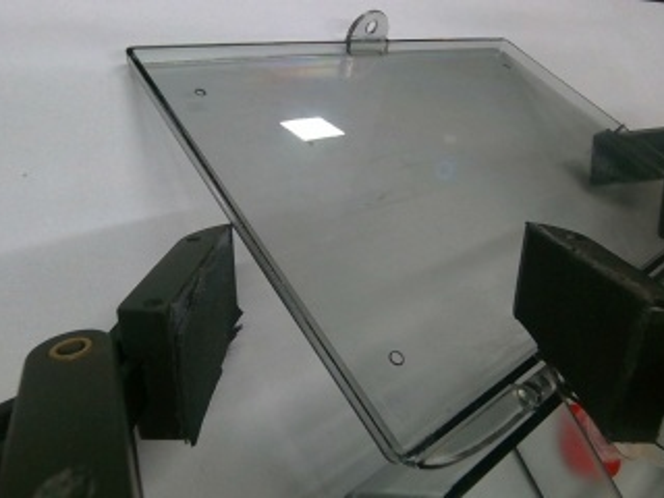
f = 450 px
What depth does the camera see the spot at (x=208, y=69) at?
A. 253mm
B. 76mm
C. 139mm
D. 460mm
C.
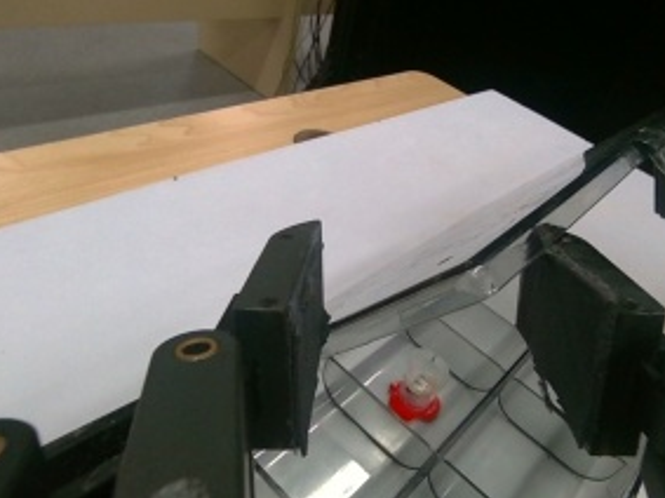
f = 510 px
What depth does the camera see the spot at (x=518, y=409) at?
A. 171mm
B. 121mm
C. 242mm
C.
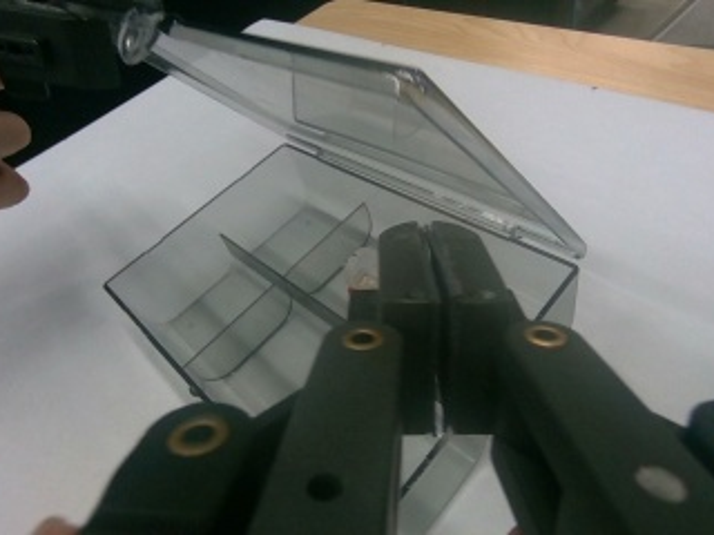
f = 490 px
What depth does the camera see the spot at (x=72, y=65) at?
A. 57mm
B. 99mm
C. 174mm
C.
